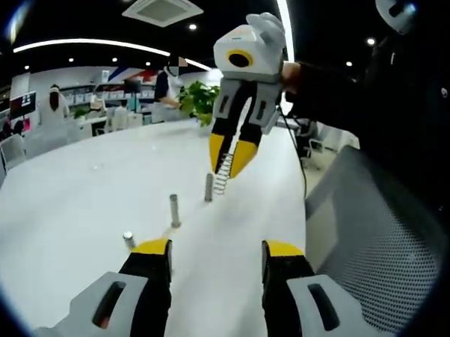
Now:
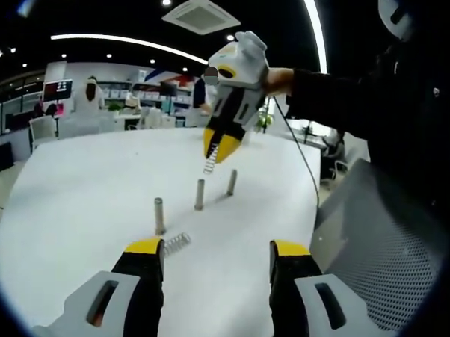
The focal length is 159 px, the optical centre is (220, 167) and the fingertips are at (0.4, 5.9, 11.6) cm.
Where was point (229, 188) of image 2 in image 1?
[207, 194]
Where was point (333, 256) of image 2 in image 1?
[325, 253]
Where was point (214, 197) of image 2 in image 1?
[192, 207]
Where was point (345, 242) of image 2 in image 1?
[337, 238]
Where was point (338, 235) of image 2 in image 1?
[331, 232]
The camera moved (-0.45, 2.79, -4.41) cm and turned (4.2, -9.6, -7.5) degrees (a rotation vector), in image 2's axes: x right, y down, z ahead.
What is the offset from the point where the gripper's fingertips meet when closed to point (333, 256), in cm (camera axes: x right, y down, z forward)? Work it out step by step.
In image 1: (325, 253)
Lens distortion: too large to triangulate
Depth by eye ~ 17.1 cm
Right of the camera ~ 17.9 cm
Down from the camera ~ 14.1 cm
Offset = (right, down, depth) - fingertips = (17.9, 14.1, 17.1) - (0.4, 5.9, 11.6) = (17.5, 8.2, 5.5) cm
Between the fingers? no
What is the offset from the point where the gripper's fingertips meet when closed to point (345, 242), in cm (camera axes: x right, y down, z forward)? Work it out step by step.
In image 1: (337, 238)
Lens distortion: too large to triangulate
Depth by eye ~ 17.0 cm
Right of the camera ~ 19.9 cm
Down from the camera ~ 11.9 cm
Offset = (right, down, depth) - fingertips = (19.9, 11.9, 17.0) - (0.4, 5.9, 11.6) = (19.5, 6.0, 5.4) cm
Between the fingers? no
